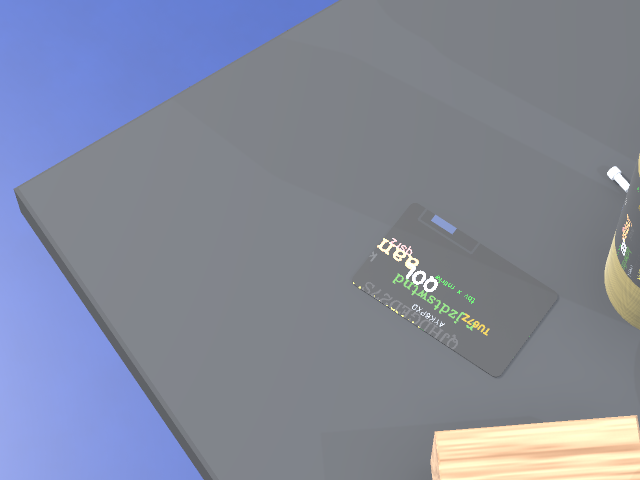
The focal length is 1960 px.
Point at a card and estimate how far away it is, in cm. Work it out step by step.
Pixel: (455, 289)
Edge pixels: (382, 240), (528, 337)
Apparent size = √((528 - 382)² + (337 - 240)²) = 175 px
Real size ≈ 8.6 cm
Depth = focal length · real size / apparent size = 1960 · 8.6 / 175 = 96.3 cm
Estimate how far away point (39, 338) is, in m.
1.685
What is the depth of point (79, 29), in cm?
181.9
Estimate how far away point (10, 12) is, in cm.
182.7
